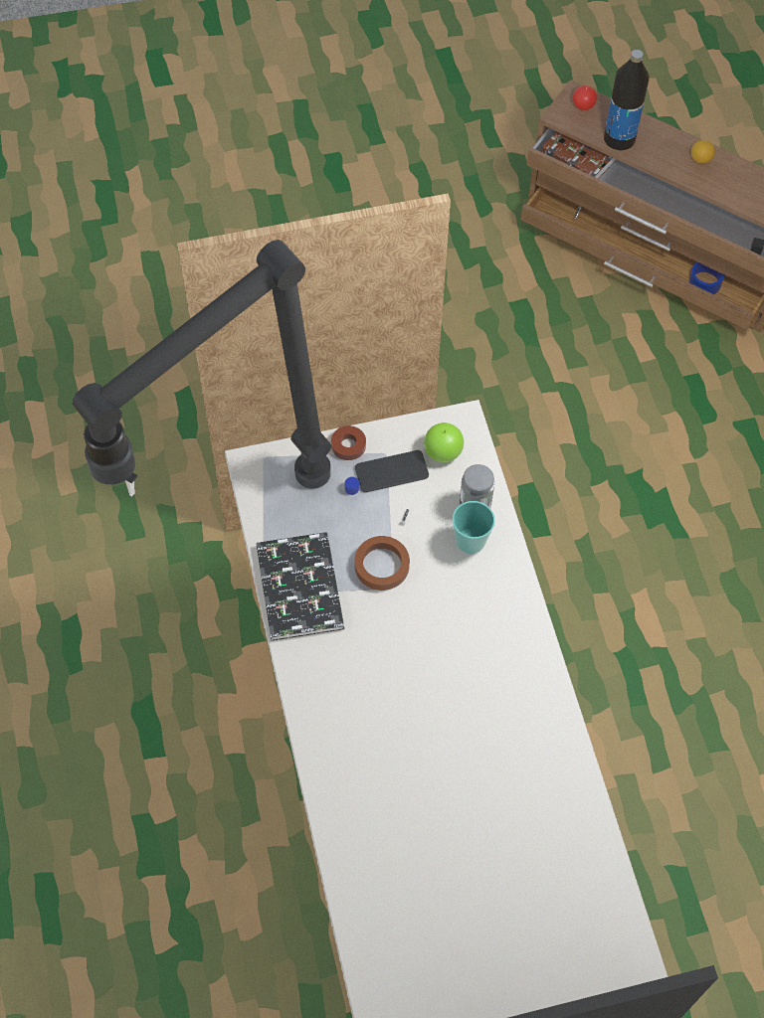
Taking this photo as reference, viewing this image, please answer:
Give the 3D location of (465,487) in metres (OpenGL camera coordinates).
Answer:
(0.161, 0.042, -2.961)

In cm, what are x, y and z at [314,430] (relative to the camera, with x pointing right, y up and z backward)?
(-12.8, 14.9, -290.3)

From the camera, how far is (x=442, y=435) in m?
3.042

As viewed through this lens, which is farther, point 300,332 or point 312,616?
point 312,616

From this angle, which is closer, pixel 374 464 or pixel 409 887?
pixel 409 887

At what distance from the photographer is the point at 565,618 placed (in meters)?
3.945

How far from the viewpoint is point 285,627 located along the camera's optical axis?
2898mm

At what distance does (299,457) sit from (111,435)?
647mm

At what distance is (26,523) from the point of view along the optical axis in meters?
4.067

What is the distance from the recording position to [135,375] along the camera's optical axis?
241.2 cm

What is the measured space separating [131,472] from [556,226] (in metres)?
2.182

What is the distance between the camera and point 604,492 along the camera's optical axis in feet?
13.549

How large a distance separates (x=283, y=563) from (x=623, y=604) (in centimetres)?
130.2

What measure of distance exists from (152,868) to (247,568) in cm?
82.3

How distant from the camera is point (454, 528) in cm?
294.1

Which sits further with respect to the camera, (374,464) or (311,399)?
(374,464)

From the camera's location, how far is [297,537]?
299.3 centimetres
